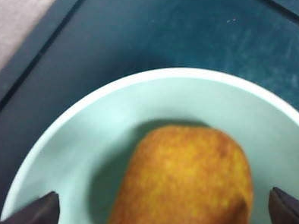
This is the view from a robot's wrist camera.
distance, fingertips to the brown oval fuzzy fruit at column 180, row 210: 0.6 centimeters
